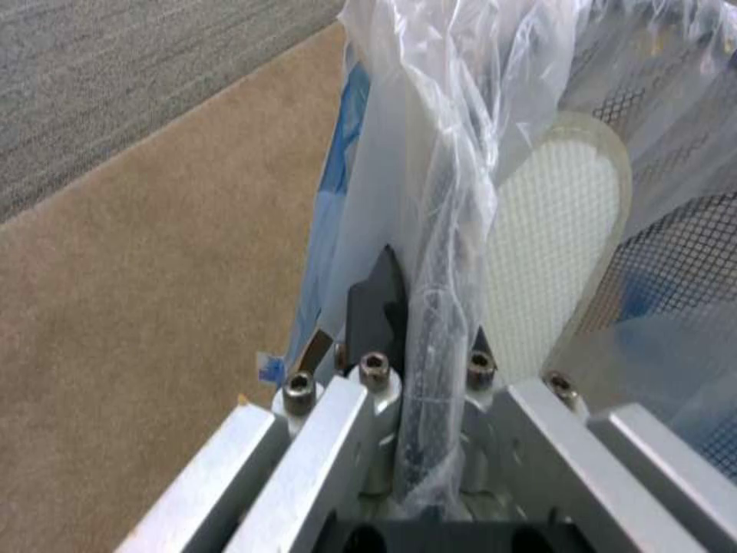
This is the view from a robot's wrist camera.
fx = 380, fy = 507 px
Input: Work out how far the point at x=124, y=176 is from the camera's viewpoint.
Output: 54.4 cm.
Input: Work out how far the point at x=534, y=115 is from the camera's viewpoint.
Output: 13.2 cm.
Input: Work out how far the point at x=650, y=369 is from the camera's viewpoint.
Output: 20.1 cm.
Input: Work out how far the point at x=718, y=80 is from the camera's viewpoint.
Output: 15.0 cm.
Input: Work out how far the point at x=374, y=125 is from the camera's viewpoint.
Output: 12.6 cm.
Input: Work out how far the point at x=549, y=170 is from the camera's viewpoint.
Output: 15.5 cm.
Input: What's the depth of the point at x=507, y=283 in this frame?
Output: 17.0 cm.
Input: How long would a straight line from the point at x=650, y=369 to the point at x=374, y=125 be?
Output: 18.4 cm.
